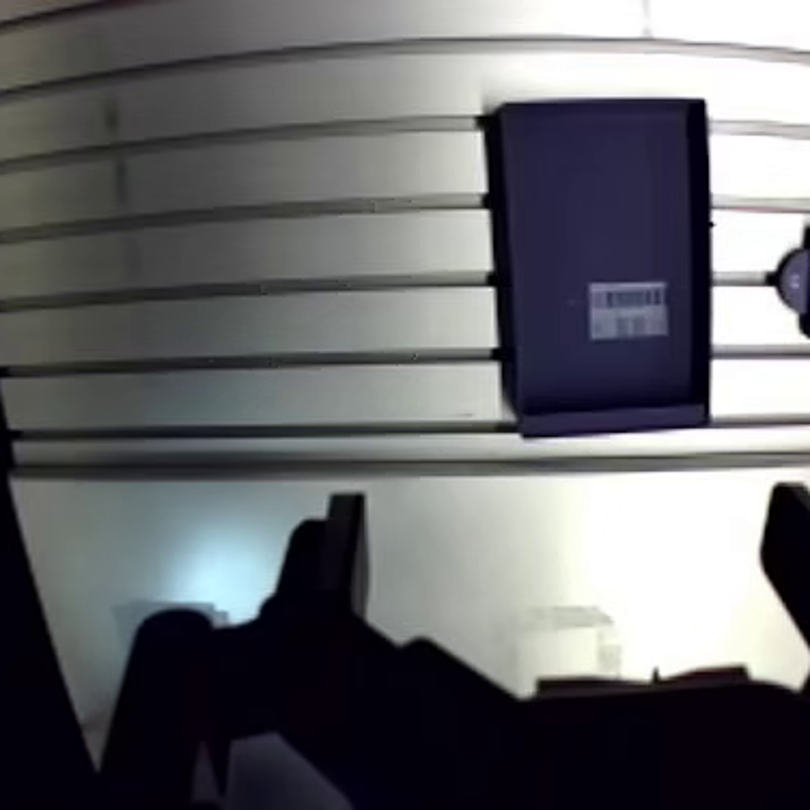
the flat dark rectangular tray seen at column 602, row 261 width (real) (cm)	13.7
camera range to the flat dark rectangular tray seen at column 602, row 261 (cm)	50.6
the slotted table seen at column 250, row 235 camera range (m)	0.517
